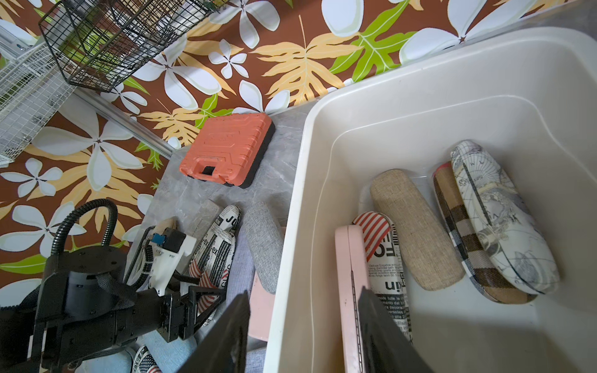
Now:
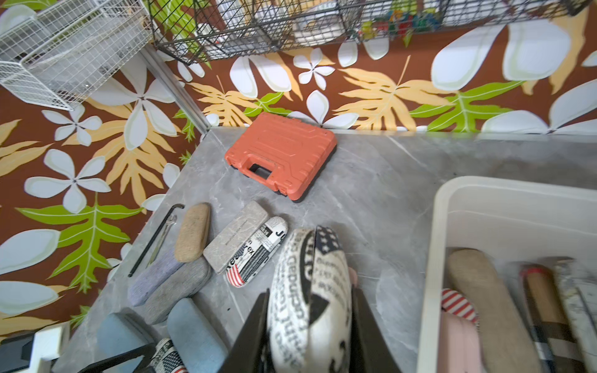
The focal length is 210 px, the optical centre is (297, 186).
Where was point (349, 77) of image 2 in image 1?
[262, 57]
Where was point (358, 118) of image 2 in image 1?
[291, 94]
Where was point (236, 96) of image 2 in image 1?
[182, 113]
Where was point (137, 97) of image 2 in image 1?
[93, 141]
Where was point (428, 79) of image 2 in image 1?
[328, 31]
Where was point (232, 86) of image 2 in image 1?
[174, 105]
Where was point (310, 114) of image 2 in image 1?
[250, 106]
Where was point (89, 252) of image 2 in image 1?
hidden
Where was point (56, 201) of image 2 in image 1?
[33, 252]
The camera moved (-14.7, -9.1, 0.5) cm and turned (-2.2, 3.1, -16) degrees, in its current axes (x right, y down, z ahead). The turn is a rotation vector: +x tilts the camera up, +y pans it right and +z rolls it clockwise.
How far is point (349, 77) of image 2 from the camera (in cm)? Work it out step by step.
Match in image 1: (262, 57)
Lens distortion: small, but non-square pixels can throw off triangulation
Depth ≈ 49.0 cm
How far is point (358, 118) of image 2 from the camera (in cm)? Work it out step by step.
Match in image 1: (291, 94)
Lens distortion: small, but non-square pixels can throw off triangulation
Depth ≈ 57.3 cm
